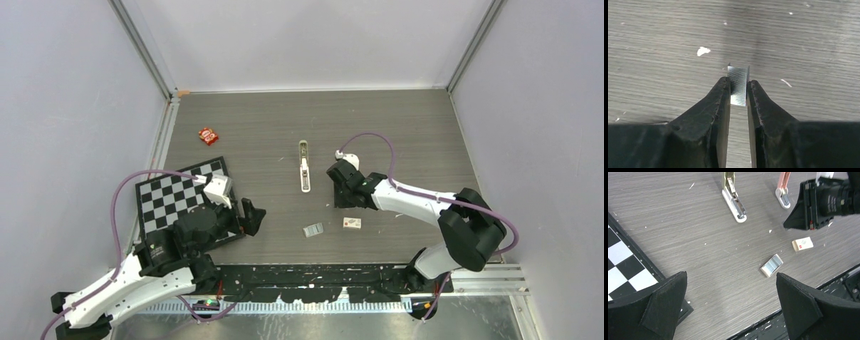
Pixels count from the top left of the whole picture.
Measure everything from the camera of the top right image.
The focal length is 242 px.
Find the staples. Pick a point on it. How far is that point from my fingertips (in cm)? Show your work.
Where the fingertips would meet: at (738, 85), depth ≈ 14.9 cm
Staples: at (738, 75), depth ≈ 14.3 cm
Forward = object depth - fingertip depth = 14.3 - 14.9 = -0.6 cm
Right of the fingertips ≈ 0.0 cm
Down from the fingertips ≈ -0.7 cm
Straight-line distance = √(forward² + right² + down²) = √((-0.6)² + 0.0² + (-0.7)²) = 0.9 cm
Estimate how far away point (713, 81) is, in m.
0.184
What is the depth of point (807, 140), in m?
0.033
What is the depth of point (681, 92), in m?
0.191
